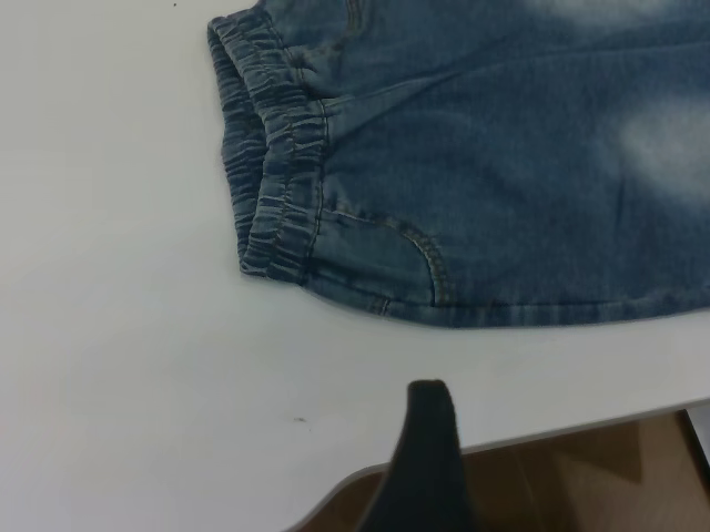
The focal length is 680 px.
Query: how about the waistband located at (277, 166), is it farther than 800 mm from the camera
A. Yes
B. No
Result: B.
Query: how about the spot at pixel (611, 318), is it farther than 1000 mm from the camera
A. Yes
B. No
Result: B.
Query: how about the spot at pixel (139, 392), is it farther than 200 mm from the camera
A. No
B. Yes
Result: B.
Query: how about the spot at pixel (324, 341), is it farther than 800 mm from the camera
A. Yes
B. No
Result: B.
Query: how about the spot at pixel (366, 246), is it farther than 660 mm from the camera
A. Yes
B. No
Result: B.
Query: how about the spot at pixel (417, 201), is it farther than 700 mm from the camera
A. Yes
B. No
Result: B.
